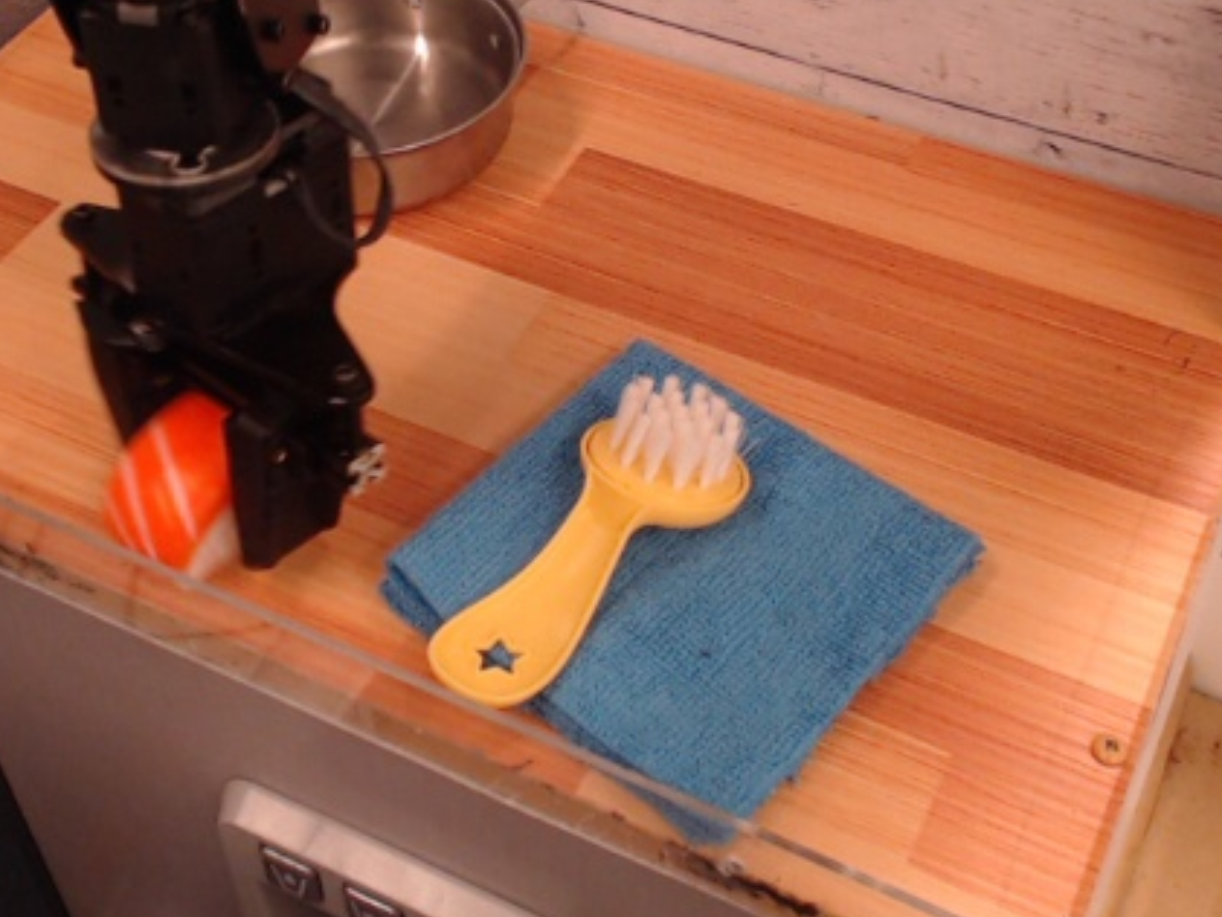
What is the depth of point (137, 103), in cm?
36.2
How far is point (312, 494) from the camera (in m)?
0.43
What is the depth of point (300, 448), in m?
0.40
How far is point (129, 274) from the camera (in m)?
0.41
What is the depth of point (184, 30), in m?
0.35
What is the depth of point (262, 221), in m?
0.39
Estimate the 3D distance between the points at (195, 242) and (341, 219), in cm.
4.2
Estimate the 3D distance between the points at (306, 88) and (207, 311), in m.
0.05
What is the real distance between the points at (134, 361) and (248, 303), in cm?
4.8
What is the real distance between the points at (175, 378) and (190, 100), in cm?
10.5
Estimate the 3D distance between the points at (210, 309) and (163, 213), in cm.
2.4
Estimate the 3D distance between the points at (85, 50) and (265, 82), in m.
0.04
